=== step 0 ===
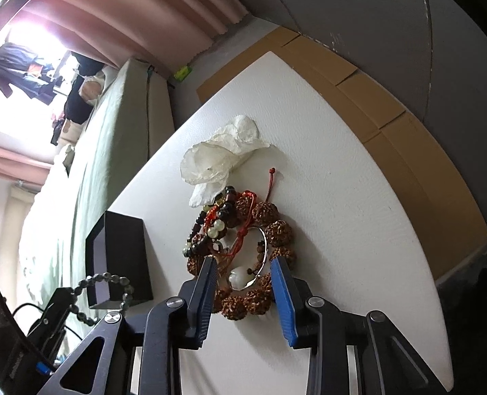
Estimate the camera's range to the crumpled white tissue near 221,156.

17.7 cm

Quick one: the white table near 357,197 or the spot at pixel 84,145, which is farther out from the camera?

the spot at pixel 84,145

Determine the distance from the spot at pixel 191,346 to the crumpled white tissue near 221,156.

14.7 cm

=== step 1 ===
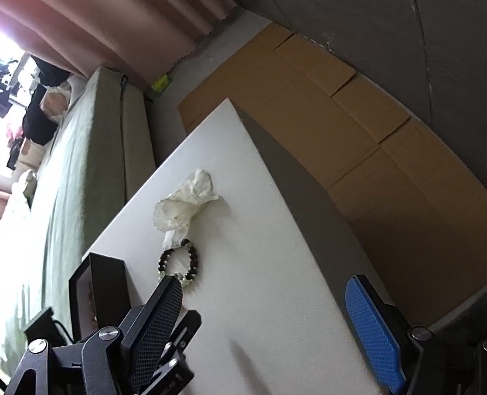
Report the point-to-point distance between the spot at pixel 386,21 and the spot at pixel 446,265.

52.0 cm

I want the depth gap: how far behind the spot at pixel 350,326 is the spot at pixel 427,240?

32.2 cm

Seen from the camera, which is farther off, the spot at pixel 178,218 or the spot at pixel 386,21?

the spot at pixel 386,21

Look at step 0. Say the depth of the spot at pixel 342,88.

61.0 cm

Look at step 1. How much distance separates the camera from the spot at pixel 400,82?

54.3 cm

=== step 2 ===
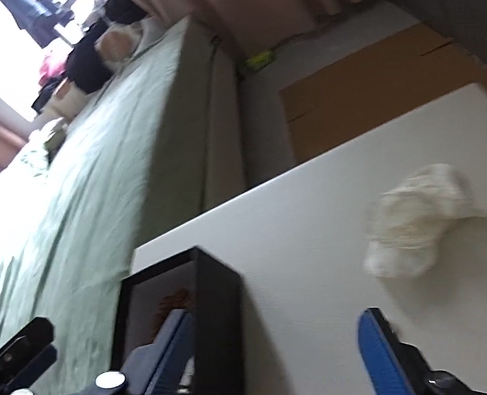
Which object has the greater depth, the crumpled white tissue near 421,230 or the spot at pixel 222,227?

the spot at pixel 222,227

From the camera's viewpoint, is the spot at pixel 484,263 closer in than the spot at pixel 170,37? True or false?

true

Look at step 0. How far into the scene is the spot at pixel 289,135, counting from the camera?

16.5 cm

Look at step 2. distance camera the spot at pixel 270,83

142.4 cm

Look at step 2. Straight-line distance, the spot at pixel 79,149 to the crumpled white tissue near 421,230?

116.5 cm

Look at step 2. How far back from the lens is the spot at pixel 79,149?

108.8 cm

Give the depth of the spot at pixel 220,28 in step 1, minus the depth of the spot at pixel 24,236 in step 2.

40.1 cm

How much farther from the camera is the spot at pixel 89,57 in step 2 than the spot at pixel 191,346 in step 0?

149.2 cm

